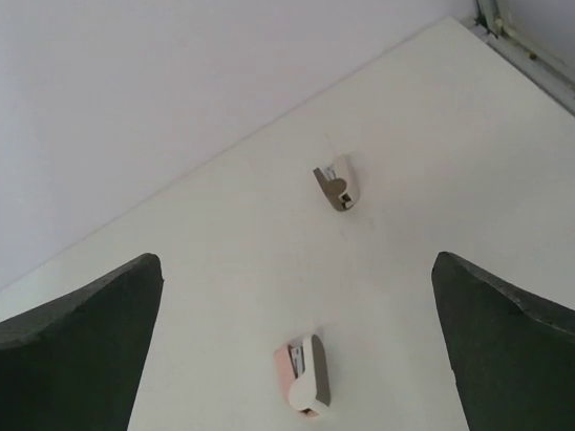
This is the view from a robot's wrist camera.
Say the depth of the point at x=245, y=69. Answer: 60.7 cm
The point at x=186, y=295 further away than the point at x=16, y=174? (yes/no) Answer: no
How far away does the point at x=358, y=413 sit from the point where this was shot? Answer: 35.0 cm
